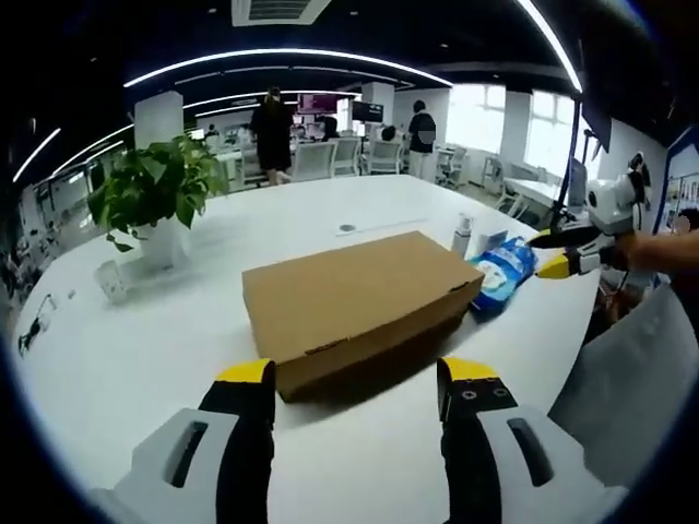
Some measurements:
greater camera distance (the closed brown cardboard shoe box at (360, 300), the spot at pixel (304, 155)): the spot at pixel (304, 155)
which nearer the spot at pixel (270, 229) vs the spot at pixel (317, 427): the spot at pixel (317, 427)
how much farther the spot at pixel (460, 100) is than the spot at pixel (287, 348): 415 centimetres
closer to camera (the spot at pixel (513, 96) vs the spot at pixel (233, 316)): the spot at pixel (233, 316)
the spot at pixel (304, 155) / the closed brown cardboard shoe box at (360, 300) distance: 204 centimetres
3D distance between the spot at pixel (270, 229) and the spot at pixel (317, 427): 52 centimetres
